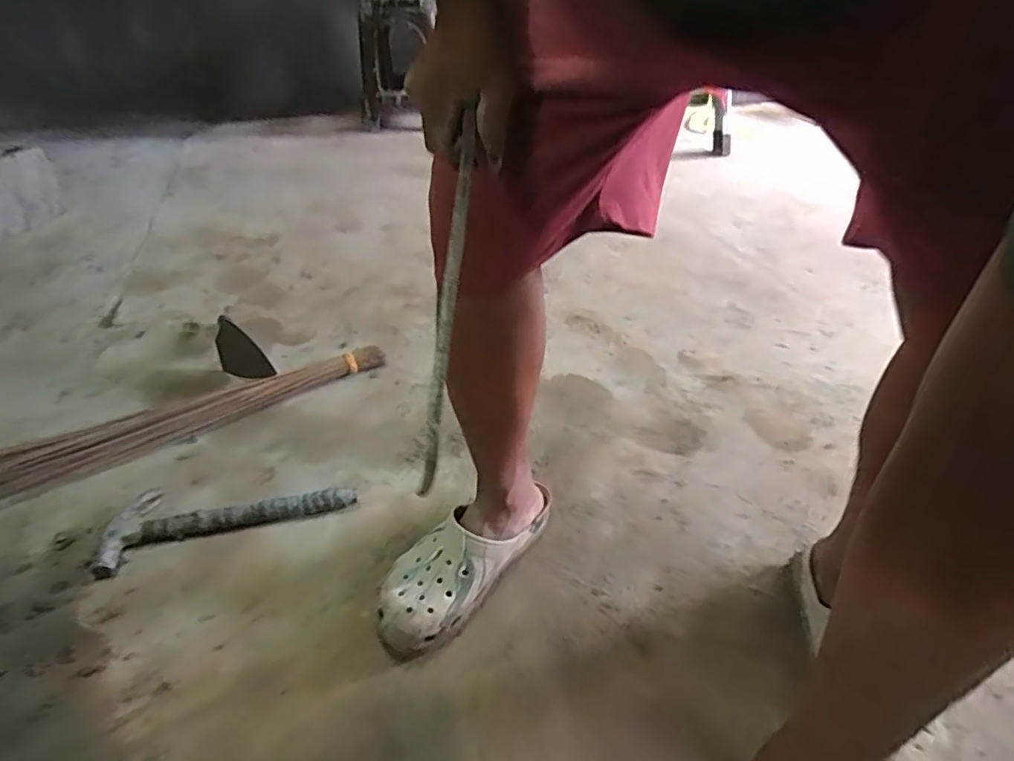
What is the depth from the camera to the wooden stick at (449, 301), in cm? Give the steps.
Edges: (471, 107), (423, 497)
Real span parallel to the image plane ≈ 28.7 cm
Apparent span = √((471 − 423)² + (497 − 107)²) = 393 px
Focal length ≈ 580 px
Depth = focal length × real span / apparent span = 580 × 28.7 / 393 = 42.4 cm
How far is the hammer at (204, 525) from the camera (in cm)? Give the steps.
Edges: (87, 569), (356, 491)
Real span parallel to the image plane ≈ 40.5 cm
Apparent span = √((356 − 87)² + (569 − 491)²) = 280 px
Depth = focal length × real span / apparent span = 580 × 40.5 / 280 = 83.9 cm
